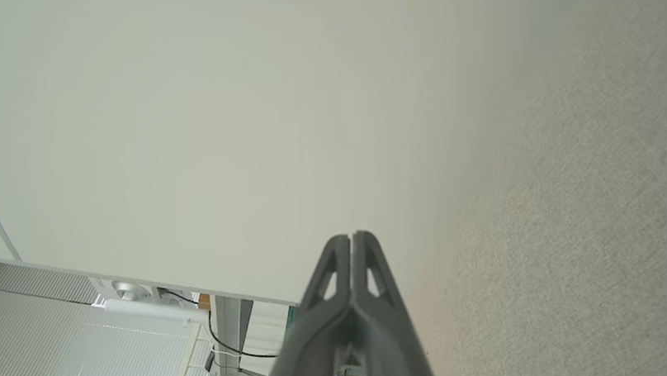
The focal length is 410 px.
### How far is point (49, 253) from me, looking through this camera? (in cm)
97.8 centimetres

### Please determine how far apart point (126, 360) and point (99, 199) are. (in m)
2.029 metres

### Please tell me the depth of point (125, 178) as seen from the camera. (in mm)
817 millimetres

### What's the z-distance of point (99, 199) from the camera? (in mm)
856 millimetres

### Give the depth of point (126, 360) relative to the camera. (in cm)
242.5 centimetres

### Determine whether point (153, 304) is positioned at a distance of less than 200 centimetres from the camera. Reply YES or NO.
YES

